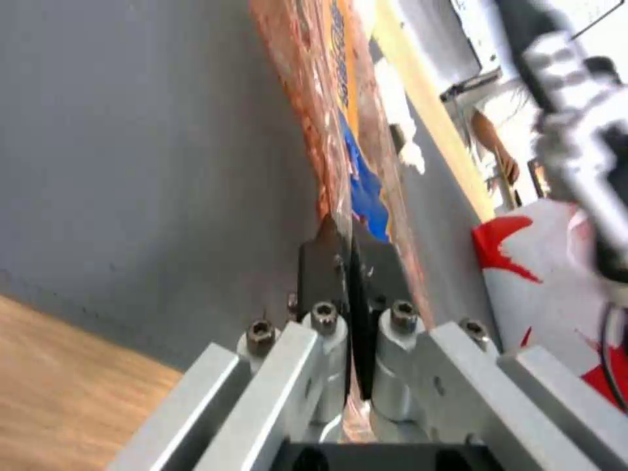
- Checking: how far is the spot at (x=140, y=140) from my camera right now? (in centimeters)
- 12 cm
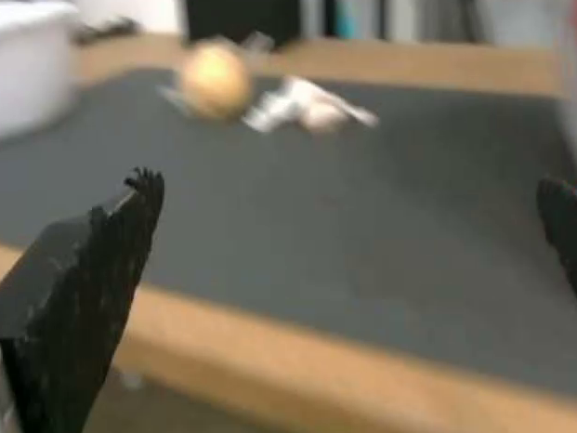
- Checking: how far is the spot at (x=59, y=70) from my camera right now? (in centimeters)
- 55 cm
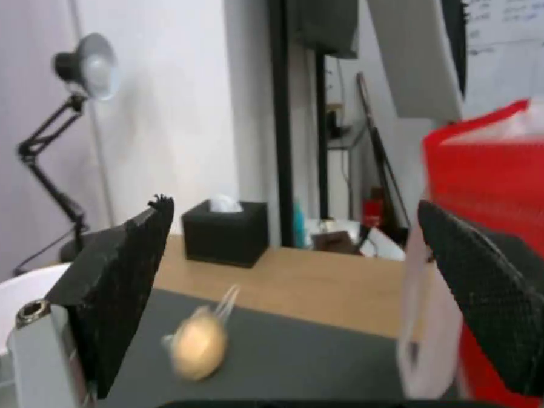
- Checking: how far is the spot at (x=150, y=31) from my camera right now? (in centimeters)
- 85 cm
